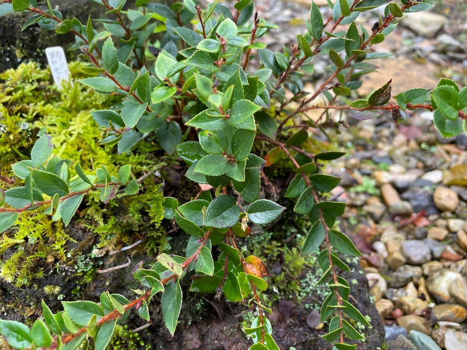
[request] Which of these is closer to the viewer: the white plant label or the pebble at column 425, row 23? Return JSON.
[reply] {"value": "white plant label"}
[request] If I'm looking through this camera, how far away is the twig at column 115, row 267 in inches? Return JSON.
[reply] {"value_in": 12.3}
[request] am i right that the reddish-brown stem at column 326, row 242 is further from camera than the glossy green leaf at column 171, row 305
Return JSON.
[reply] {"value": true}
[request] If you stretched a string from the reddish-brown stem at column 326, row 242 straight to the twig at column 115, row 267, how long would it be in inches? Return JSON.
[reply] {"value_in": 5.6}
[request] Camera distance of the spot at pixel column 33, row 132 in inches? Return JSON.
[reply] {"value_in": 14.1}
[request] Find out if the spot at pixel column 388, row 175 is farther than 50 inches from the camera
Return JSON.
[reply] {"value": false}
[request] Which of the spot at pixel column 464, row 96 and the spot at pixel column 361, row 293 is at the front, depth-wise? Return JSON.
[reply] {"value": "spot at pixel column 464, row 96"}
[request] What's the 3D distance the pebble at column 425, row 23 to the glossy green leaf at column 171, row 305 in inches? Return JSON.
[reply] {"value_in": 30.3}
